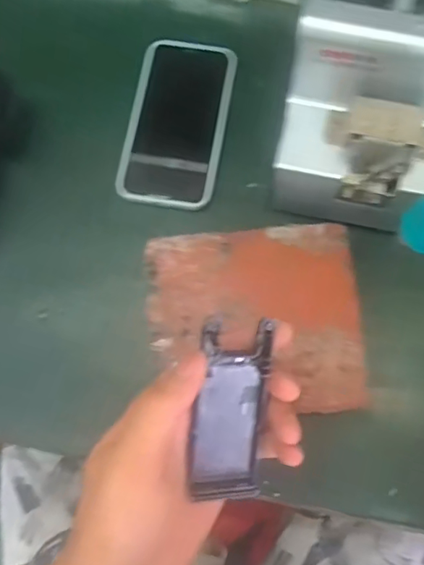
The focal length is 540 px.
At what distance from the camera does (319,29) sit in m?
0.30

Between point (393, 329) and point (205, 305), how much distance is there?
0.524 feet

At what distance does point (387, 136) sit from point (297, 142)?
0.06 m

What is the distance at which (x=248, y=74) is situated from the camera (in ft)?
1.49

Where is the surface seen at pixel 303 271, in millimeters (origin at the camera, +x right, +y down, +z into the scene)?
(65, -8, 376)

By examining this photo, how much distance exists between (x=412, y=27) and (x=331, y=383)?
22.3cm

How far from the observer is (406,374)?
415 millimetres

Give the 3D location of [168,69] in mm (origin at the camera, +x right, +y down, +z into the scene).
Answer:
(-36, -180, 457)

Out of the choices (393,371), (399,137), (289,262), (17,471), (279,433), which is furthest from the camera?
(17,471)

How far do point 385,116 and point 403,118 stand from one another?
1.1 cm

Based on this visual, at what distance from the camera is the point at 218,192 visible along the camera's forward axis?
430mm

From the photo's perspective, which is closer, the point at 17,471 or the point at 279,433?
the point at 279,433

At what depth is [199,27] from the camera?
1.525 feet

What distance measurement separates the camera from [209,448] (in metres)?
0.30

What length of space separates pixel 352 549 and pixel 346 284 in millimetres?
298

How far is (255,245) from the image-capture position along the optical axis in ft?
1.25

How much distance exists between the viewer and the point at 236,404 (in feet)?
0.98

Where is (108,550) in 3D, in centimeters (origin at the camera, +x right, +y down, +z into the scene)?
(-4.6, 12.0, 24.9)

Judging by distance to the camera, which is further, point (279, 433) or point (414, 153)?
point (414, 153)

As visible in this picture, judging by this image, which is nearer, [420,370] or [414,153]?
[414,153]

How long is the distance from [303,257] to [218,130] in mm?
138

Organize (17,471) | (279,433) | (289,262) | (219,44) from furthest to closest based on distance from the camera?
1. (17,471)
2. (219,44)
3. (289,262)
4. (279,433)

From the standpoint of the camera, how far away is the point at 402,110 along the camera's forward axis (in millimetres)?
328
